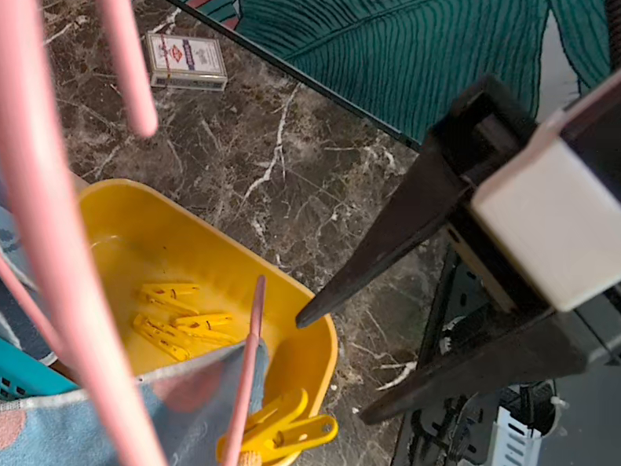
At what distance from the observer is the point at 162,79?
594 millimetres

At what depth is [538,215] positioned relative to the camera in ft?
0.421

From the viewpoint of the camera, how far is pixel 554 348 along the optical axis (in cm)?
18.7

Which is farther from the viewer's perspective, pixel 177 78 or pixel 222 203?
pixel 177 78

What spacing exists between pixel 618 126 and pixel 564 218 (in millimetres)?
18

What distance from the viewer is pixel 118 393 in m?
0.056

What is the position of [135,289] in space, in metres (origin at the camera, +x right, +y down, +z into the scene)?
(-0.156, 0.046, 0.446)

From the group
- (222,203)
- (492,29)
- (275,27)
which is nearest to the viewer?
(222,203)

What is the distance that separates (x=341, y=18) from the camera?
0.731 metres

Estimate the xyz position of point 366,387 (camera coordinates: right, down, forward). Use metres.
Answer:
(0.048, 0.137, 0.509)

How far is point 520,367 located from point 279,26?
0.653 metres

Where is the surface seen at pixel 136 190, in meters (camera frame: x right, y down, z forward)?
(-0.148, -0.034, 0.430)

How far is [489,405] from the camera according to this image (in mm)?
553

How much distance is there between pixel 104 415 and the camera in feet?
0.187

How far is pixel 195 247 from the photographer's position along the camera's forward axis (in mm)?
451

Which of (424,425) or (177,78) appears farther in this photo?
(177,78)

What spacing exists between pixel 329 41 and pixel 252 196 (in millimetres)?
277

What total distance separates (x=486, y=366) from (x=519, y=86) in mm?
597

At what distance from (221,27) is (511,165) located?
64.5cm

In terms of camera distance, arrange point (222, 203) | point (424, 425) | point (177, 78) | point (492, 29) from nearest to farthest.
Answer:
point (424, 425) → point (222, 203) → point (177, 78) → point (492, 29)

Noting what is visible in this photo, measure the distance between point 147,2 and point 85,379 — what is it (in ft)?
2.274

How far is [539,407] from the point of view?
1.913 feet
